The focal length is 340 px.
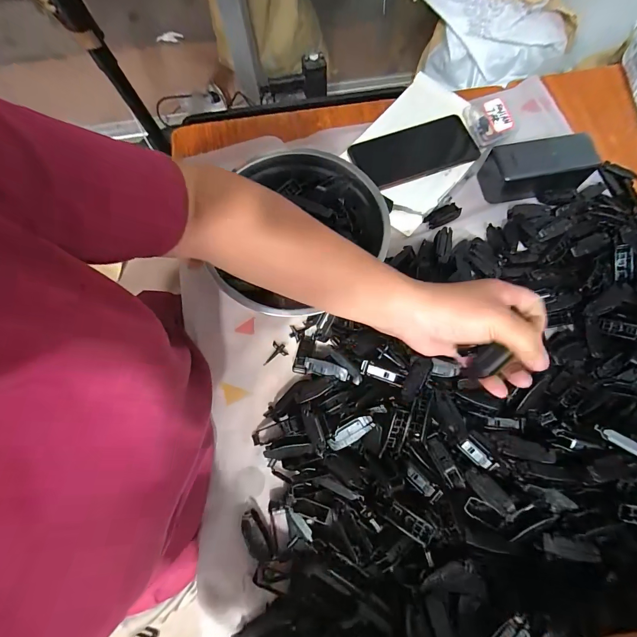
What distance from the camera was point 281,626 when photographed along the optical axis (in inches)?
11.67

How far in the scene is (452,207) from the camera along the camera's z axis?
42.4cm

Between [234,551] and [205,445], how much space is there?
0.355 ft

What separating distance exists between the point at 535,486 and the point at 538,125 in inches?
17.91

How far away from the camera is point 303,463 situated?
0.33 metres

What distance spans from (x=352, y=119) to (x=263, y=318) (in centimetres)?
32.9

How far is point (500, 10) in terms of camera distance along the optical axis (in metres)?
0.77

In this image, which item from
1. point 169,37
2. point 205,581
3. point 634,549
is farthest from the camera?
point 169,37

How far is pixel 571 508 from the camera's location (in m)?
0.27

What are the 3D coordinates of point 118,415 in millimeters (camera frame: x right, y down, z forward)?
(-116, 57, 205)

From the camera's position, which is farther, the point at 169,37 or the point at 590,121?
the point at 169,37

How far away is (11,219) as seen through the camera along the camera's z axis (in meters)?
0.18

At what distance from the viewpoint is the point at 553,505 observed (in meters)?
0.27

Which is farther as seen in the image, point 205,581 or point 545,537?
point 205,581

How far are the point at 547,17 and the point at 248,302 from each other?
3.362ft

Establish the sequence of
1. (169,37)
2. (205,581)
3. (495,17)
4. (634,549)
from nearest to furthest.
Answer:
(634,549) < (205,581) < (495,17) < (169,37)

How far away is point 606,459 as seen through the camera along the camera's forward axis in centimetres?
27.5

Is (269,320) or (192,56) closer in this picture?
(269,320)

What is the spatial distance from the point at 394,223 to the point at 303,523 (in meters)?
0.35

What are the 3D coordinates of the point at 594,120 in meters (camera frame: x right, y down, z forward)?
(0.399, -0.283, 0.463)

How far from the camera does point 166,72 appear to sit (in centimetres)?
149.8

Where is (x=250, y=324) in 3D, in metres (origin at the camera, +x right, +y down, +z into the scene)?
(-0.076, 0.008, 0.395)

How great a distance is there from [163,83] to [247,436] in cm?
173.8
